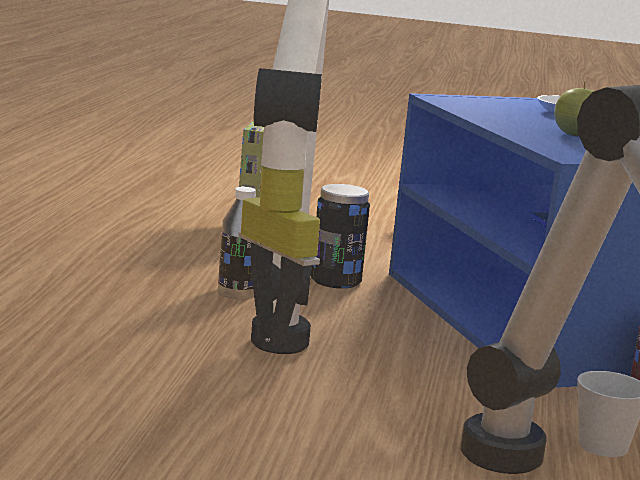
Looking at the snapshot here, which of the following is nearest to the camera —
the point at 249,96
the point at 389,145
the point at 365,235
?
the point at 365,235

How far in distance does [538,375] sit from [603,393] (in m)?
0.164

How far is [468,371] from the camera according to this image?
4.434 feet

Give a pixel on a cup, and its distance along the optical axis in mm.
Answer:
[607, 414], 1386 mm

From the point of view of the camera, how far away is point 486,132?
1684 millimetres

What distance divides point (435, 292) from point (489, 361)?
0.567m

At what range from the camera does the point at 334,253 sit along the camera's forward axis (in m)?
1.888

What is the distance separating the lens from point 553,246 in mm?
1262

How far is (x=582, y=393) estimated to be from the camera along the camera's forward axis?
140.3cm

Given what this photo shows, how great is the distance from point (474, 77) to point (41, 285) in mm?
2806

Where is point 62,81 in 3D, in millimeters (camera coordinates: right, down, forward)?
(-733, -451, 3479)

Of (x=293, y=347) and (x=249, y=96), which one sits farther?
(x=249, y=96)

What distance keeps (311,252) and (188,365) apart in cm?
35.2

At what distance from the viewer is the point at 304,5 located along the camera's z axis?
55.50 inches

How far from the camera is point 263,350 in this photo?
1.626 meters

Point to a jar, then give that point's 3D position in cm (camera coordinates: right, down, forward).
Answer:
(341, 235), at (3.3, -0.7, 187.9)

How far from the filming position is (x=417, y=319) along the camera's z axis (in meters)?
1.804

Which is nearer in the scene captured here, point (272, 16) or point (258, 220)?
point (258, 220)

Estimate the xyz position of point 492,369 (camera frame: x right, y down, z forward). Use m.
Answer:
(0.187, 0.141, 1.326)
